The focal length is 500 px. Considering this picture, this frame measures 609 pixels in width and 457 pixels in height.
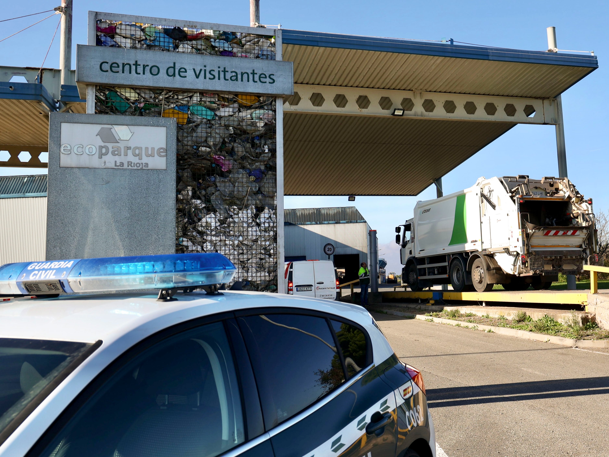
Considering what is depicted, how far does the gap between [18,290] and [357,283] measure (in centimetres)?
2860

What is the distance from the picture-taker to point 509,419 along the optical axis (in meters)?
4.96

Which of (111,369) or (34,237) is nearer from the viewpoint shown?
(111,369)

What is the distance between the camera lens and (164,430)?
1620 millimetres

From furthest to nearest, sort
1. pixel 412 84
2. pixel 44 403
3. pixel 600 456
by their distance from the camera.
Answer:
pixel 412 84
pixel 600 456
pixel 44 403

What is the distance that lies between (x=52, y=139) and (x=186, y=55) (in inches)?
113

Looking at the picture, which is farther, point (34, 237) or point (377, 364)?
point (34, 237)

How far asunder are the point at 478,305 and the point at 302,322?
1516 cm

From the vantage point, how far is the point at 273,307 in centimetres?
218

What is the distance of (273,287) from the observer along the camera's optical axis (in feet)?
31.2

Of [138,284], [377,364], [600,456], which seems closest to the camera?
[138,284]

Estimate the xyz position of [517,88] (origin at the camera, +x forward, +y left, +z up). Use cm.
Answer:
(1888, -798, 527)

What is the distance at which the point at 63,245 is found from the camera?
7289mm

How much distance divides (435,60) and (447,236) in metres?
6.09

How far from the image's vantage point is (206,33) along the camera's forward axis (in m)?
9.44

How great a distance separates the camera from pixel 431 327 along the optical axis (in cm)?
1281

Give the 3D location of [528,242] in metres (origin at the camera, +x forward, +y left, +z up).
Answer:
(14.10, -6.30, -0.40)

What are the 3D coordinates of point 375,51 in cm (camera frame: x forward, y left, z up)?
(1619, -229, 567)

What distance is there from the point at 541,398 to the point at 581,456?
1.79 metres

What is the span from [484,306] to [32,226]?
2024 cm

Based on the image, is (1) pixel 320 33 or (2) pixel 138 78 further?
(1) pixel 320 33

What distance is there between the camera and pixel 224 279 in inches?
83.5

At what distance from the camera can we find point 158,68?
8.92 m
